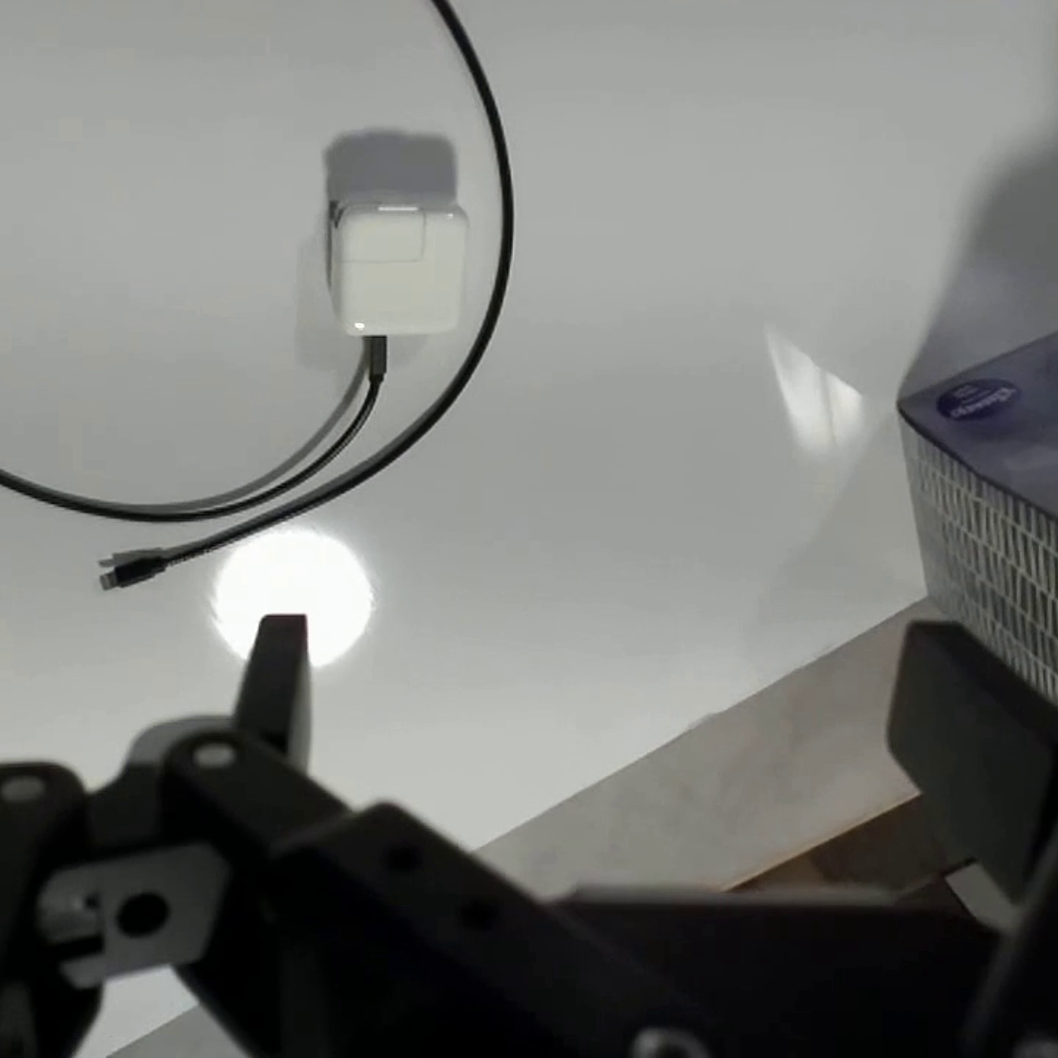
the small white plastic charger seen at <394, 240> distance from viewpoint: 0.366 meters
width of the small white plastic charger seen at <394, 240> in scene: 0.047 meters
